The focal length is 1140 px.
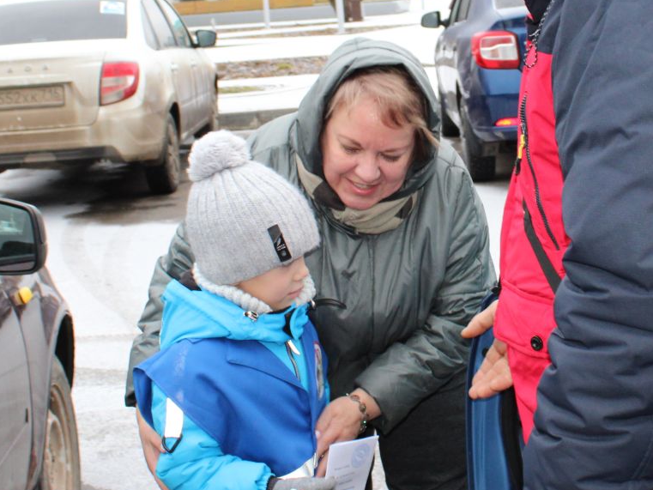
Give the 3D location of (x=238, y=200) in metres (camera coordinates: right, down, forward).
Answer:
(-0.16, -0.08, 2.06)

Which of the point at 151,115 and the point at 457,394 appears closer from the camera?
the point at 457,394

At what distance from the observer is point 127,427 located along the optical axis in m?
4.75

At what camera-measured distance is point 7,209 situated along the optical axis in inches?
110

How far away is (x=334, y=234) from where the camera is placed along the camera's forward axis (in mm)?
2393

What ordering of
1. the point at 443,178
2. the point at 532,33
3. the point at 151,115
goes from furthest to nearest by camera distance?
the point at 151,115
the point at 443,178
the point at 532,33

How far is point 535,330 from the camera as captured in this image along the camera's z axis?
1661mm

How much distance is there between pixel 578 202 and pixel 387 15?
49866 mm

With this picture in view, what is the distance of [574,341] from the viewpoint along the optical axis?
143 centimetres

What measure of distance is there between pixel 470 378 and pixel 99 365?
3560mm

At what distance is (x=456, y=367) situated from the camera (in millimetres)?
2427

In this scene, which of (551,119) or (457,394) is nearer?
(551,119)

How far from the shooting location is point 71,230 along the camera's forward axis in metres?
8.69

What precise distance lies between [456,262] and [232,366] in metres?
0.61

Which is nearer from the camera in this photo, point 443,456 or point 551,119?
point 551,119

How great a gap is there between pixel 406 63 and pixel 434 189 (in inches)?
11.2

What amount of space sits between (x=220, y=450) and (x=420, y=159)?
28.1 inches

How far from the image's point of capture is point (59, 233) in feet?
28.2

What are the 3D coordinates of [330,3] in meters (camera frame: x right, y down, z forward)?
(0.19, -10.17, 47.29)

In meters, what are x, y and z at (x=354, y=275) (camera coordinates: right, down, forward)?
(0.06, 0.06, 2.40)

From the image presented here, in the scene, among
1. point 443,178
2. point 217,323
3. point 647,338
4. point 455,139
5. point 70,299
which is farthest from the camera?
point 455,139

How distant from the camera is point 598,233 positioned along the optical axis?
4.52 feet

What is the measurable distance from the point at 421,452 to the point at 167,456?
74cm
